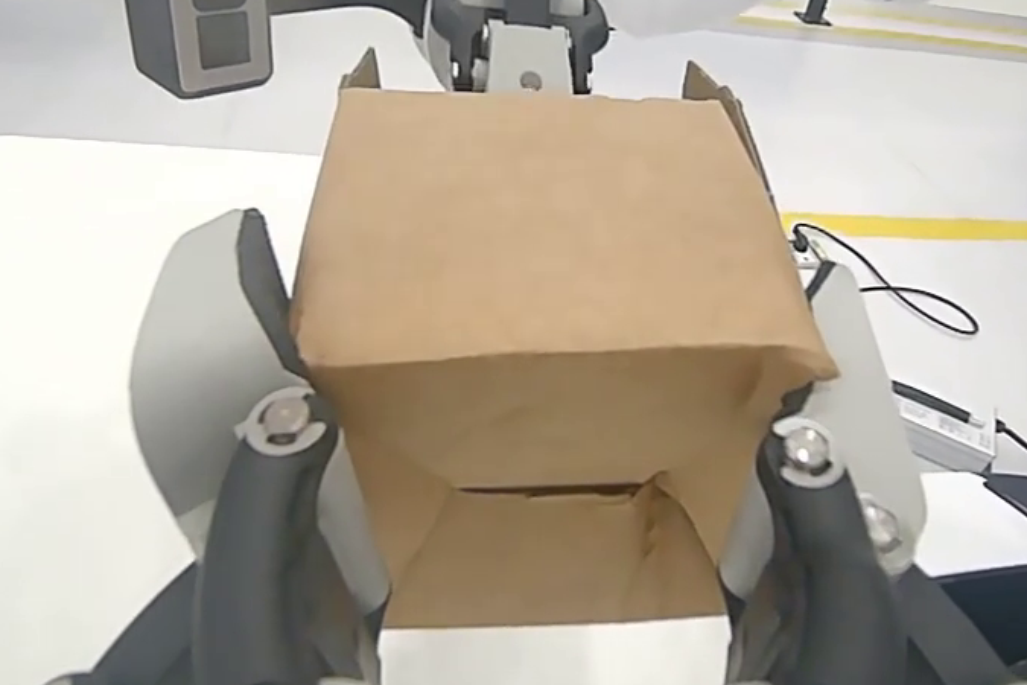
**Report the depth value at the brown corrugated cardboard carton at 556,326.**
0.10 metres

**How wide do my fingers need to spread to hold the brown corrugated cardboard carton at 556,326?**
0.07 metres

